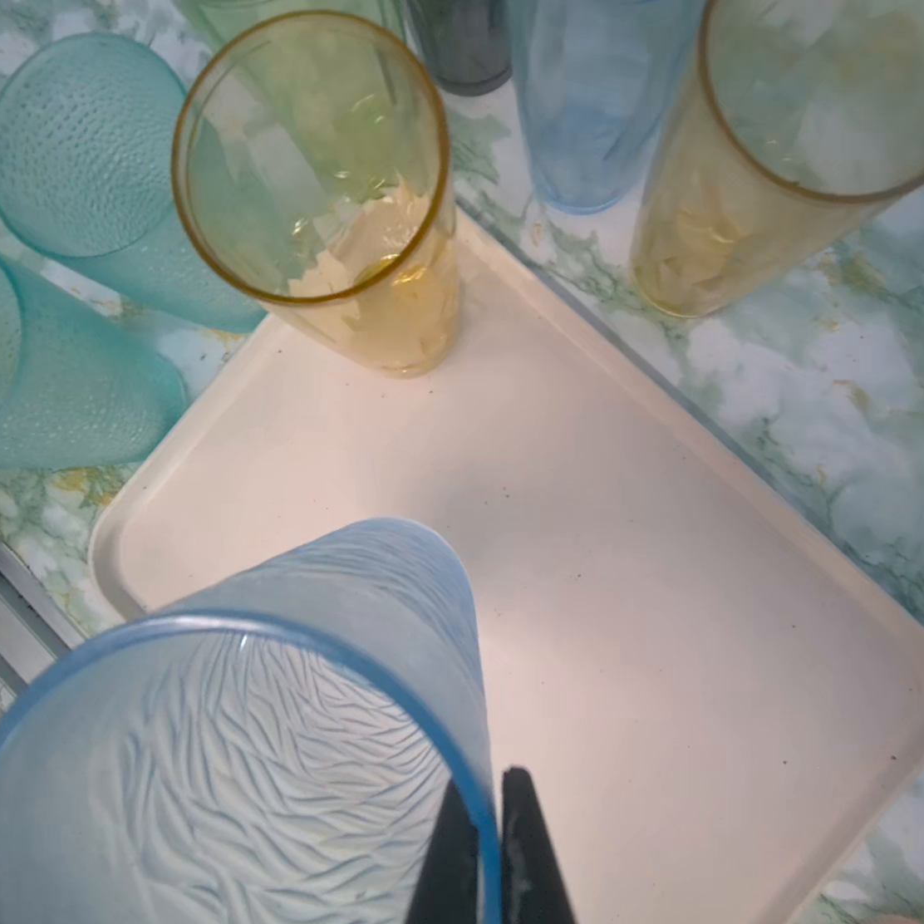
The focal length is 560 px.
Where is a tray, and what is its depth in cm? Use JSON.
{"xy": [719, 694], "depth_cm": 28.5}
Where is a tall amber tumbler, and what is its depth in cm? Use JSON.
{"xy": [835, 60], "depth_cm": 18.8}
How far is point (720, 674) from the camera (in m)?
0.286
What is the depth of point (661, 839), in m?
0.282
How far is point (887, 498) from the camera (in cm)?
28.9
